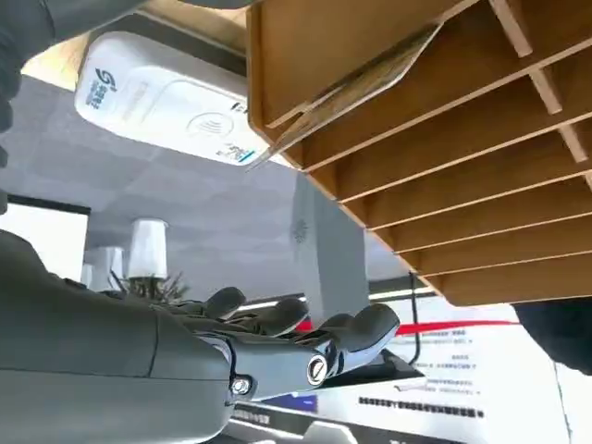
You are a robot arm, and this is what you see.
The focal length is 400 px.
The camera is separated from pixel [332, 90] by 15.0 cm.
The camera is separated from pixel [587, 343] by 73.2 cm.
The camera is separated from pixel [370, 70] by 13.2 cm.
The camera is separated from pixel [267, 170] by 211.3 cm.
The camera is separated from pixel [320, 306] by 129.7 cm.
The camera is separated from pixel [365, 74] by 13.4 cm.
